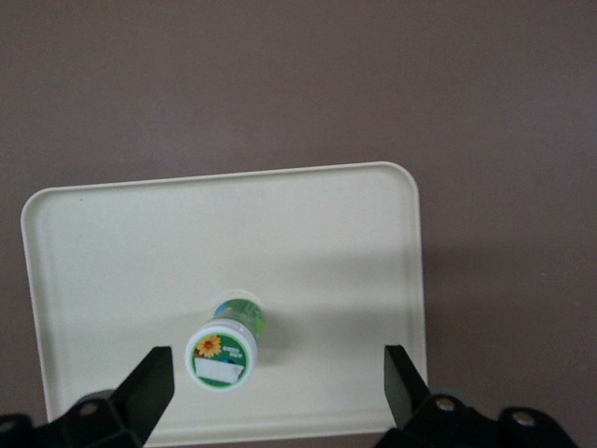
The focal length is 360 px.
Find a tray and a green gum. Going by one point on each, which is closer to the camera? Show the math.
Tray: at (122, 252), depth ≈ 35.3 cm
Green gum: at (225, 350), depth ≈ 27.6 cm
Depths: 27.6 < 35.3
Closer: green gum
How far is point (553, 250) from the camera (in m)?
0.35
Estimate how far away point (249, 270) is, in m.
0.35
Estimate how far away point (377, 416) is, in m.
0.36
